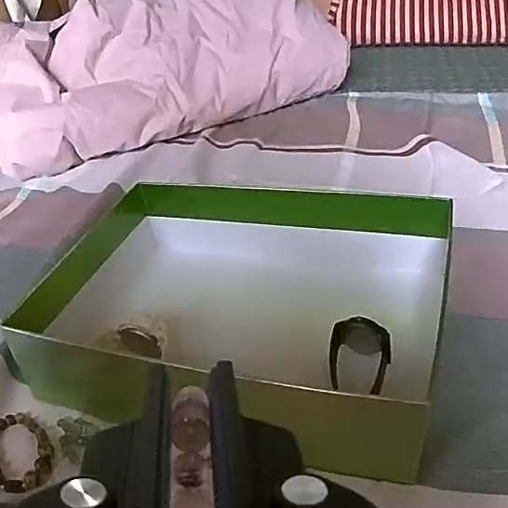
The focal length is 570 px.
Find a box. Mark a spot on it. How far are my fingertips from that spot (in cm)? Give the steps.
Where the fingertips would meet: at (198, 393), depth: about 12.9 cm
Box: at (246, 278), depth: about 48.1 cm
Ahead = object depth - fingertip depth = 48.1 - 12.9 = 35.2 cm
Right of the fingertips: about 4.3 cm
Down from the fingertips: about 0.0 cm
Total distance = sqrt(ahead^2 + right^2 + down^2) = sqrt(35.2^2 + 4.3^2 + 0.0^2) = 35.5 cm
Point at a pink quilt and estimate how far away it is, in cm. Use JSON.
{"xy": [225, 43], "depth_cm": 77.9}
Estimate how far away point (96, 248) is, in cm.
46.5
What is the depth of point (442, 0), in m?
0.970
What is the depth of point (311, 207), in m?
0.455
